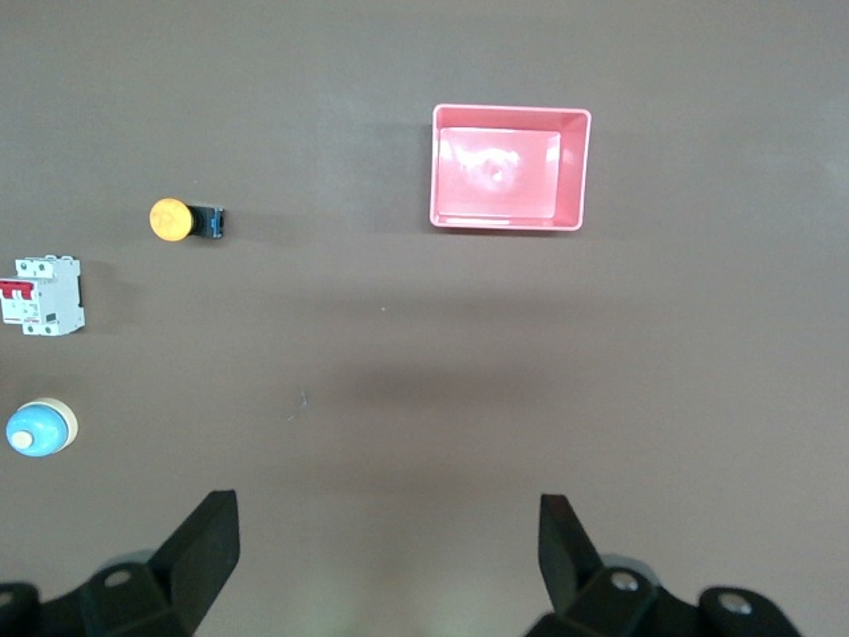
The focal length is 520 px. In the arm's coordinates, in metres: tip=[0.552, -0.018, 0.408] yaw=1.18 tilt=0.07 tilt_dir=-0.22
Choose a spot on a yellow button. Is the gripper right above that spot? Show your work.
Yellow button: at (173, 219)
Where the gripper would land: (410, 306)
Gap right in the image ≈ -0.215 m
Gap up in the image ≈ 0.096 m
Image right, in the arm's axes = (cos(yaw), sin(yaw)) = (cos(1.18), sin(1.18)) = (0.381, 0.925)
Image up, in the arm's axes = (-sin(yaw), cos(yaw)) = (-0.925, 0.381)
Move = gap right × image right + gap up × image up = -0.215 × (0.381, 0.925) + 0.096 × (-0.925, 0.381) = (-0.171, -0.162) m
Target = tip + move = (0.552, -0.018) + (-0.171, -0.162) = (0.381, -0.180) m
Length of the move = √((-0.171)² + (-0.162)²) = 0.236 m
Lined up (within 0.02 m)? 0.236 ≥ 0.02, so no
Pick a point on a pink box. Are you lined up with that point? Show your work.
Pink box: at (508, 162)
Where the gripper would land: (410, 306)
Gap right in the image ≈ 0.106 m
Gap up in the image ≈ 0.153 m
Image right, in the arm's axes = (cos(yaw), sin(yaw)) = (cos(1.18), sin(1.18)) = (0.381, 0.925)
Image up, in the arm's axes = (-sin(yaw), cos(yaw)) = (-0.925, 0.381)
Move = gap right × image right + gap up × image up = 0.106 × (0.381, 0.925) + 0.153 × (-0.925, 0.381) = (-0.101, 0.156) m
Target = tip + move = (0.552, -0.018) + (-0.101, 0.156) = (0.451, 0.138) m
Length of the move = √((-0.101)² + 0.156²) = 0.186 m
Lined up (within 0.02 m)? 0.186 ≥ 0.02, so no
